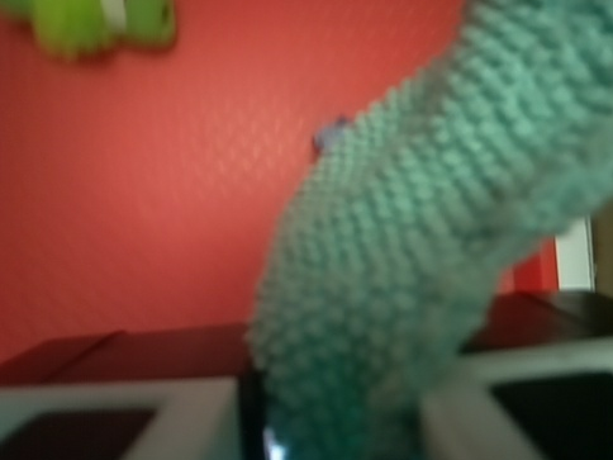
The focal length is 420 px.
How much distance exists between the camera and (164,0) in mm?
178

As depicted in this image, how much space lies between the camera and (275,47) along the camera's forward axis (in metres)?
0.20

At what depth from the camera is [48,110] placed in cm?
18.4

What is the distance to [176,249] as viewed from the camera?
19.9 cm

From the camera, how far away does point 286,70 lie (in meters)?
0.20

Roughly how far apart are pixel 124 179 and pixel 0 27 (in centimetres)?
8.9

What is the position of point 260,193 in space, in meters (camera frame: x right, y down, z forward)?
(-0.022, -0.017, 0.200)

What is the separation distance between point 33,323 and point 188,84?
132 millimetres

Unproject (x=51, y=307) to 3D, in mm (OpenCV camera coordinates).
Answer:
(-118, 36, 193)

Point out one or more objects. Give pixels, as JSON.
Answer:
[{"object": "blue cloth", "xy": [447, 214]}]

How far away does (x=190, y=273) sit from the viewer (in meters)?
0.20

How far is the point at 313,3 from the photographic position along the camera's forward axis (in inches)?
7.70

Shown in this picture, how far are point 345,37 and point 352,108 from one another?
1.40 inches

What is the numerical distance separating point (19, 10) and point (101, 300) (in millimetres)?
134

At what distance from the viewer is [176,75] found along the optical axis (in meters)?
0.19
